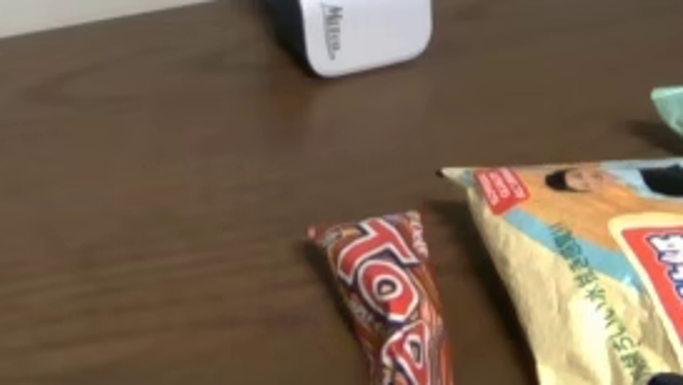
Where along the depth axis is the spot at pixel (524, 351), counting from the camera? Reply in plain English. Roughly 334 millimetres from the viewpoint.
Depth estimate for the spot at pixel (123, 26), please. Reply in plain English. It's roughly 594 millimetres from the lens.
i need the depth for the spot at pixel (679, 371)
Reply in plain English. Roughly 280 millimetres.
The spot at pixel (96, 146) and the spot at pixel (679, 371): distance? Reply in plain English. Estimated: 316 millimetres.
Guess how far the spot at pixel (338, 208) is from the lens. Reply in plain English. Depth: 412 millimetres.
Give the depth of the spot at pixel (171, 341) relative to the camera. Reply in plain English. Depth: 336 millimetres.
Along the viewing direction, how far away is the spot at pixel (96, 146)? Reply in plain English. Estimated at 456 millimetres.
